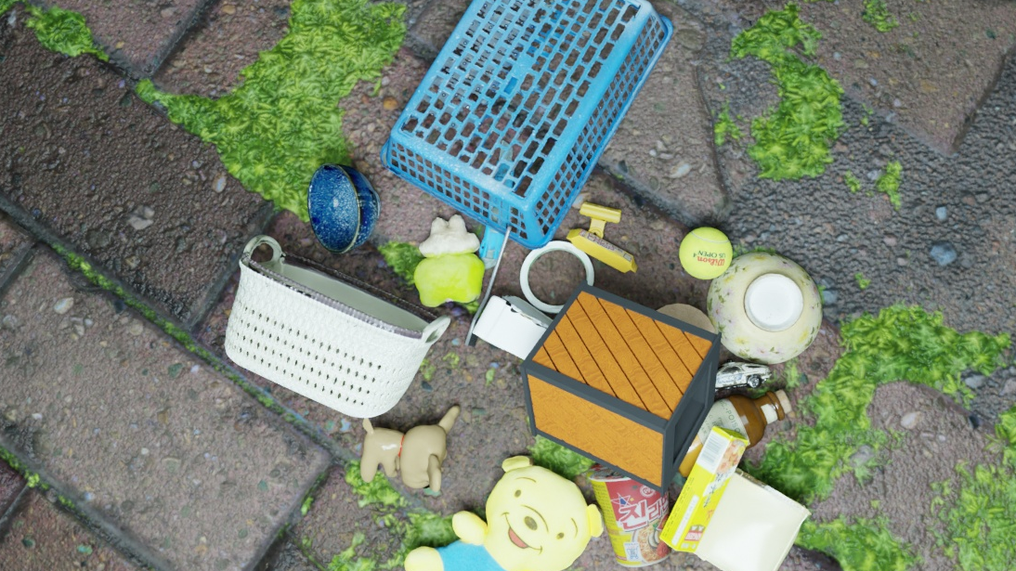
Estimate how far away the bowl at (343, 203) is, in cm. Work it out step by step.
Edge pixels: (341, 164), (341, 253)
Actual size ≈ 11.4 cm
Size in pixels = 253 - 164 = 89 px
Focal length ≈ 850 px
Distance from the camera = focal length * actual size / size in pixels = 850 * 11.4 / 89 = 108.9 cm
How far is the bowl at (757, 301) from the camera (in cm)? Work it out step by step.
Edge pixels: (706, 306), (822, 306)
Actual size ≈ 14.4 cm
Size in pixels = 822 - 706 = 116 px
Distance from the camera = focal length * actual size / size in pixels = 850 * 14.4 / 116 = 105.5 cm
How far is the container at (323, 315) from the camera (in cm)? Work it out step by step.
Edge pixels: (240, 255), (435, 342)
Actual size ≈ 25.6 cm
Size in pixels = sqrt((435 - 240)^2 + (342 - 255)^2) = 214 px
Distance from the camera = focal length * actual size / size in pixels = 850 * 25.6 / 214 = 101.7 cm
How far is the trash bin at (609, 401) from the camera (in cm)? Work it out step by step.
Edge pixels: (533, 346), (701, 425)
Actual size ≈ 21.0 cm
Size in pixels = sqrt((701 - 533)^2 + (425 - 346)^2) = 186 px
Distance from the camera = focal length * actual size / size in pixels = 850 * 21.0 / 186 = 96.0 cm
